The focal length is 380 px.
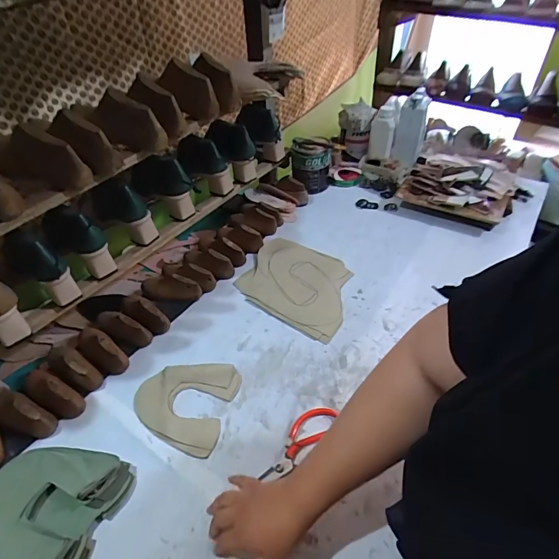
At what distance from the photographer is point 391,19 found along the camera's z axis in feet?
4.243

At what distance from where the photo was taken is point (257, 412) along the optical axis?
0.650 meters

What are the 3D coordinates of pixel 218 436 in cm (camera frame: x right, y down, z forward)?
(-10.1, 25.9, 62.3)

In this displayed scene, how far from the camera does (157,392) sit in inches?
26.75

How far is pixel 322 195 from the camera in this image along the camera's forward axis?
111.5 centimetres

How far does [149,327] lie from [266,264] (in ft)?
0.989

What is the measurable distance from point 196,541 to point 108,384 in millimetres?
321

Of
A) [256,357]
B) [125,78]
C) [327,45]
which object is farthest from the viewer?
[327,45]

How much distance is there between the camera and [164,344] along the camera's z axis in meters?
0.760

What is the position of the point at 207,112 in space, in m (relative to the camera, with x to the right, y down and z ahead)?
(-0.152, -0.352, 0.812)

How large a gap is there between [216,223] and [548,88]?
1.079 m

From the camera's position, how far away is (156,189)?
89.4 centimetres

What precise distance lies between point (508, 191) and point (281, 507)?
3.176 feet

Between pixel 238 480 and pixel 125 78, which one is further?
pixel 125 78

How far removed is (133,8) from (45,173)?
1.962ft

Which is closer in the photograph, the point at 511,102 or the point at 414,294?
the point at 414,294

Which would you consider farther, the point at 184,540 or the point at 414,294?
the point at 414,294

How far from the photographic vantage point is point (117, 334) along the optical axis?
0.757 m

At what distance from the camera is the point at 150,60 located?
1029mm

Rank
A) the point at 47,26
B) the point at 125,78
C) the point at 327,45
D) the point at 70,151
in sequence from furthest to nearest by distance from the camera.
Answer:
the point at 327,45, the point at 125,78, the point at 47,26, the point at 70,151

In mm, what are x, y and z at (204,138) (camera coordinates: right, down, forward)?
(-174, -323, 884)

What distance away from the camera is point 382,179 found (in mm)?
1111

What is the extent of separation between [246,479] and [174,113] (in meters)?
0.636
